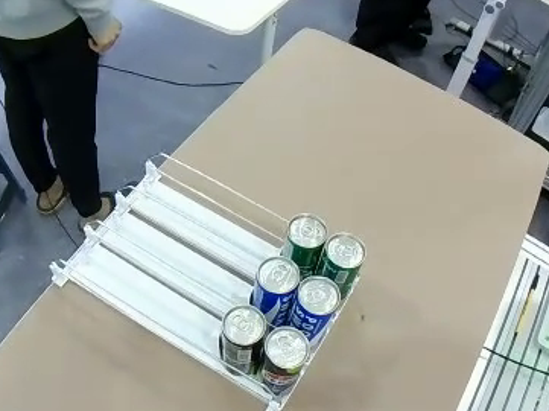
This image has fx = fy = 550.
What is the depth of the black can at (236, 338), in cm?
63.8
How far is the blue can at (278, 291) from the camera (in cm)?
64.9
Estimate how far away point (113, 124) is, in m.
2.10
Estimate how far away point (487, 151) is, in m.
1.00
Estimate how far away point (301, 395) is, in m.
0.73
